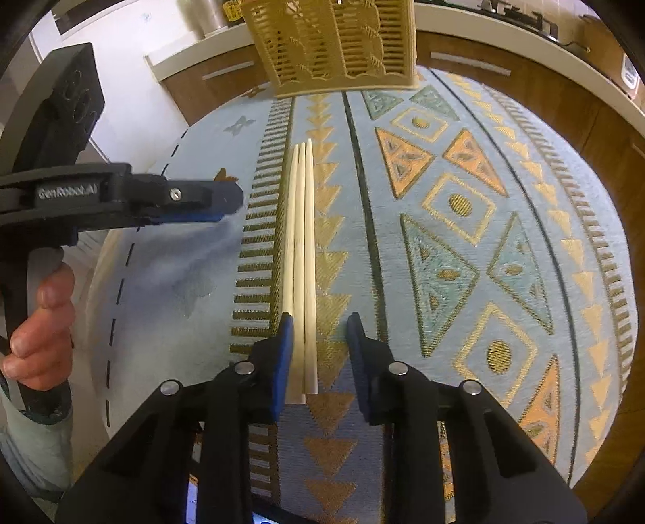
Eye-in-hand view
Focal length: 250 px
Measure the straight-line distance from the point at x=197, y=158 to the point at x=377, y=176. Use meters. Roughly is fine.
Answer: About 0.20 meters
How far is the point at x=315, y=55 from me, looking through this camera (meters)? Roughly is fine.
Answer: About 0.20 meters
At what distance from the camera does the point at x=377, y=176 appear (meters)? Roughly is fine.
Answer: About 0.17 meters
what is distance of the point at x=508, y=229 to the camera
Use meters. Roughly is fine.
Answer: About 0.13 meters
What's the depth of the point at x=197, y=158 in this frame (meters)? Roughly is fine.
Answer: About 0.24 meters
